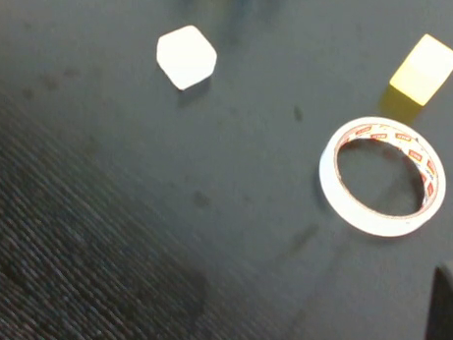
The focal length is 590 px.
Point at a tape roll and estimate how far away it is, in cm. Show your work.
Pixel: (379, 129)
Edges: (336, 131), (426, 221)
Span in pixels = √((426 − 336)² + (221 − 131)²) = 127 px
Actual span ≈ 9.3 cm
Distance = focal length × actual span / span in pixels = 590 × 9.3 / 127 = 43.2 cm
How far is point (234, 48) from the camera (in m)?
0.505
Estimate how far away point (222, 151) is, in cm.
44.9
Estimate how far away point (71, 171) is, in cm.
41.5
